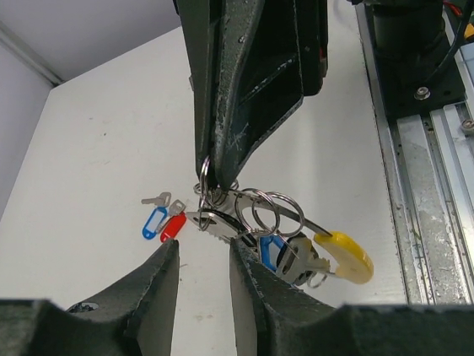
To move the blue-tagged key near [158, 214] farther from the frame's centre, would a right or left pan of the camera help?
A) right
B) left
A) right
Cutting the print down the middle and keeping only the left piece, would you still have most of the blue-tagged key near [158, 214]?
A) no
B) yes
B) yes
